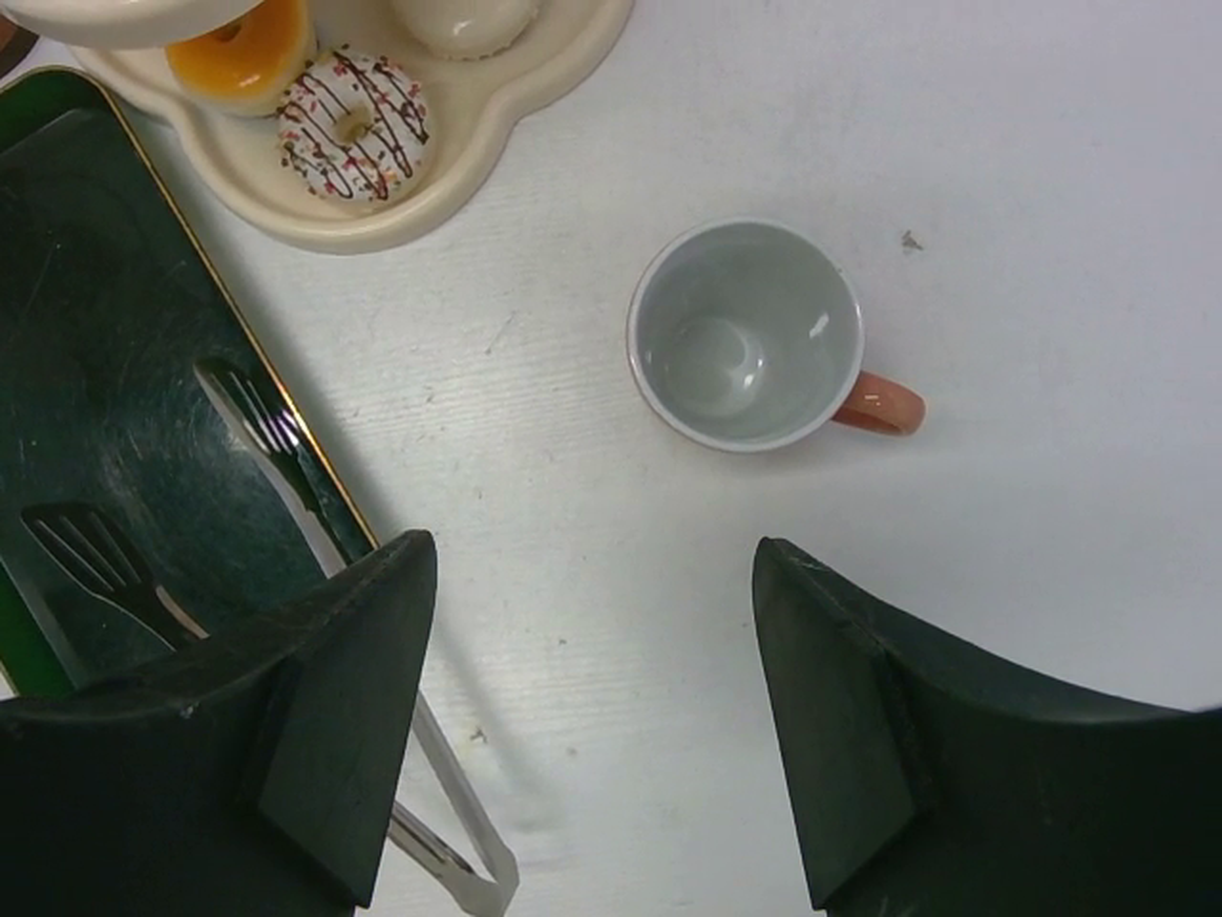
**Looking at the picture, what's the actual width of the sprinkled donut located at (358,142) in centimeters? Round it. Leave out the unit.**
7

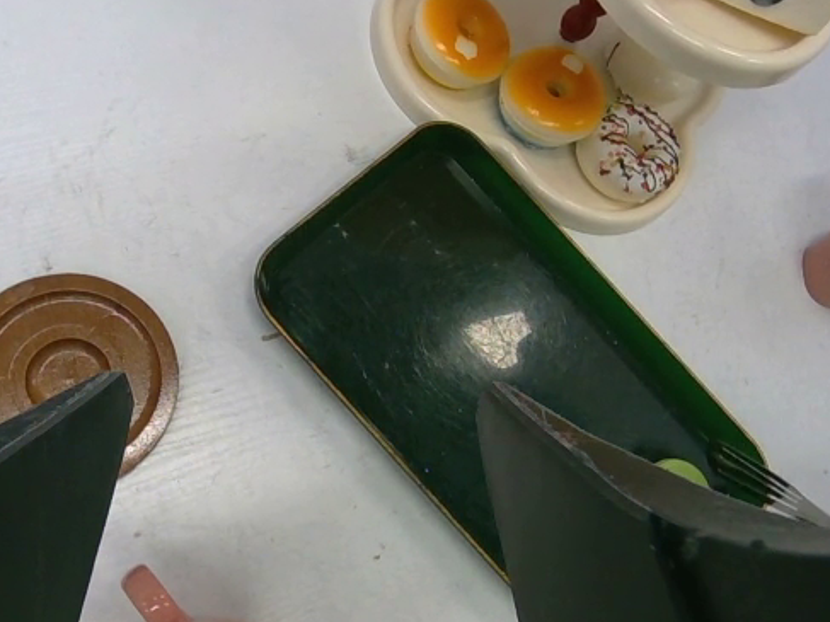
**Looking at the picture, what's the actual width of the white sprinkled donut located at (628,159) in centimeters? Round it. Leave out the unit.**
6

